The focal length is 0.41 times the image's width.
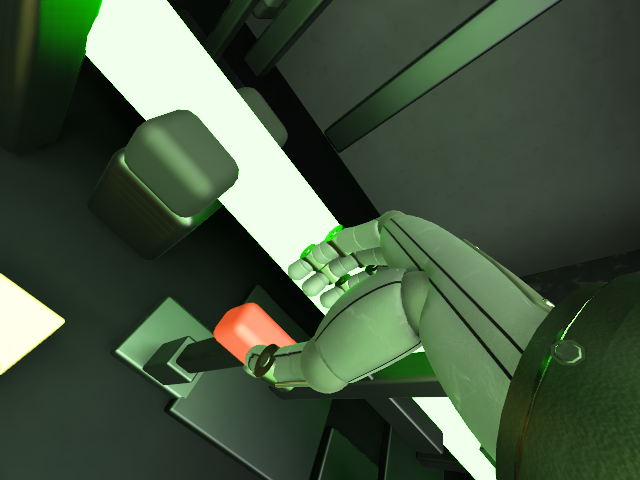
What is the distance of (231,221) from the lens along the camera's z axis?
0.529m

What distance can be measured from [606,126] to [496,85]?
1.820ft

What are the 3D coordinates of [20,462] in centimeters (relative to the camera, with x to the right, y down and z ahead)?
(-27.4, 20.4, 25.6)

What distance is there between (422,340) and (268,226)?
0.272 metres

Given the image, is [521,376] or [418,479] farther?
[418,479]

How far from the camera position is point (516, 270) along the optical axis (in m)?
1.961

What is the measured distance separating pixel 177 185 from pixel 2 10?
0.170m

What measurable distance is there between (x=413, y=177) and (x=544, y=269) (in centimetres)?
109.7

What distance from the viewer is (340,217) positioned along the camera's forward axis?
0.832m

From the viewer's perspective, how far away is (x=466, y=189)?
1747mm

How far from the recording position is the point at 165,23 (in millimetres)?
266

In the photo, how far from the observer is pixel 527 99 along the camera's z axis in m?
1.394

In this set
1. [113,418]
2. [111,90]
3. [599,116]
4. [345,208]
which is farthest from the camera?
[599,116]

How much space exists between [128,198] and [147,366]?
19.1 centimetres

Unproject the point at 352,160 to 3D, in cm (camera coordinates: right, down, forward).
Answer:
(21.8, -53.4, 187.8)

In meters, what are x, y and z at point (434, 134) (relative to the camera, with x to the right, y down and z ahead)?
(0.665, -0.612, 1.623)

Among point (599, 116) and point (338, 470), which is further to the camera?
point (599, 116)

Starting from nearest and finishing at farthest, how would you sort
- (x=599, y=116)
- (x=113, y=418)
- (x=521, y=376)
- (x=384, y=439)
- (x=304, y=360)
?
(x=521, y=376), (x=304, y=360), (x=113, y=418), (x=384, y=439), (x=599, y=116)

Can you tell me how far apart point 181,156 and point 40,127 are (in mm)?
210

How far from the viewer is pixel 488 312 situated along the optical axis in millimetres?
60

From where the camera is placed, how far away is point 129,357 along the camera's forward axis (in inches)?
12.76

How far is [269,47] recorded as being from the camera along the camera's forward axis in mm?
699
